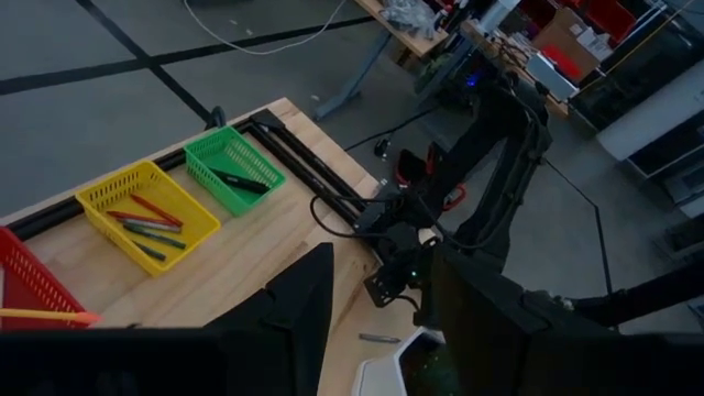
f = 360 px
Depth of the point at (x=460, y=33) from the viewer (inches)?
81.2
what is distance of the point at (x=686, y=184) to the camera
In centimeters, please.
503.1
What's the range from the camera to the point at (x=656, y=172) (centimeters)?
523.5
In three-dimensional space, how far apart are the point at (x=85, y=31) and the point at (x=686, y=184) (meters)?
6.953
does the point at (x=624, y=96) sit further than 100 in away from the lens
yes
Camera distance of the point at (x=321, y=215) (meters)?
0.738
